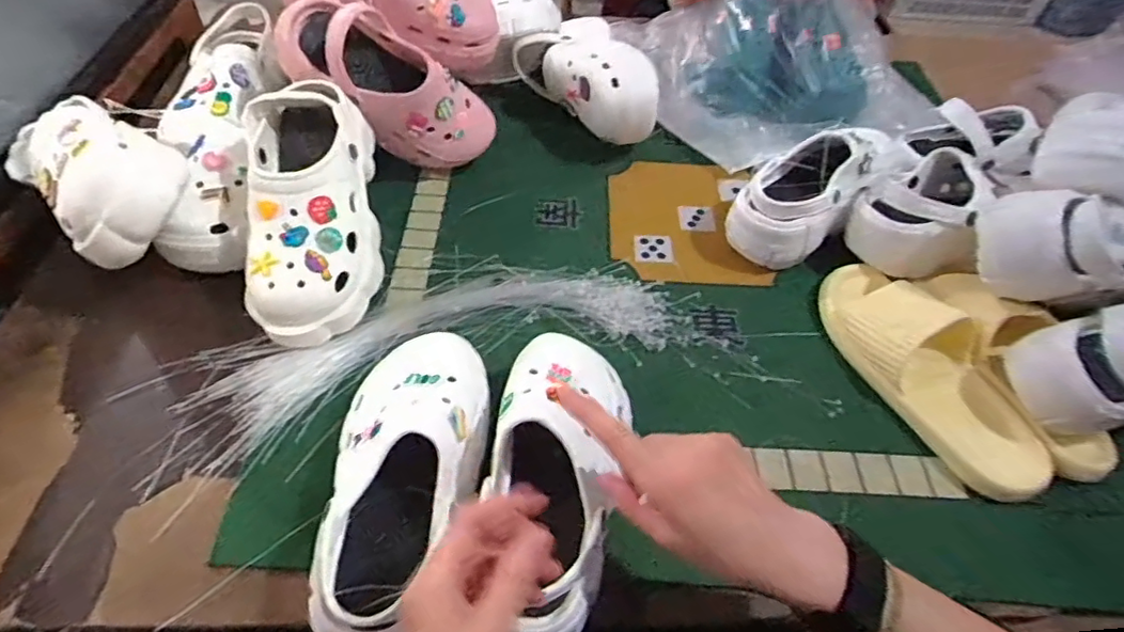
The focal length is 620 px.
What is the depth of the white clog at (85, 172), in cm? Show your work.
Edge pixels: (16, 136), (164, 224)
Physical size ≈ 16.5 cm
Size in the image = sqrt((164 - 16)^2 + (224 - 136)^2) = 172 px
Depth = focal length * physical size / size in the image = 620 * 16.5 / 172 = 59.5 cm
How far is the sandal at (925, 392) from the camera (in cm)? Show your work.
Edge pixels: (838, 267), (1047, 488)
Physical size ≈ 30.0 cm
Size in the image = sqrt((1047 - 838)^2 + (488 - 267)^2) = 304 px
Depth = focal length * physical size / size in the image = 620 * 30.0 / 304 = 61.2 cm
